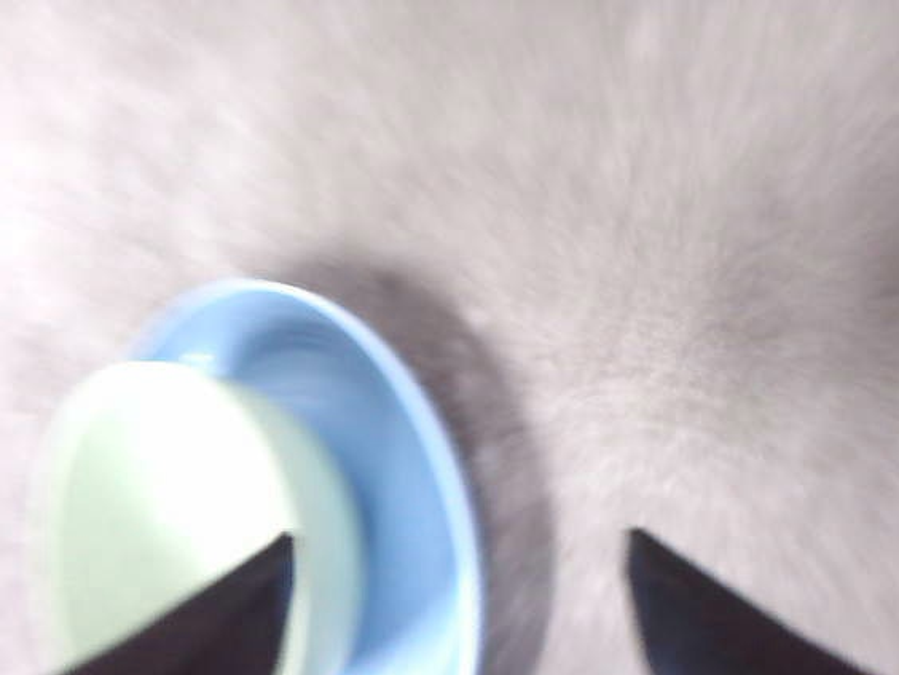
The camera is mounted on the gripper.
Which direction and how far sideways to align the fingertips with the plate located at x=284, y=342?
6.5 cm left.

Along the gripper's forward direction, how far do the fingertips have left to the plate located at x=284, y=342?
15.0 cm.

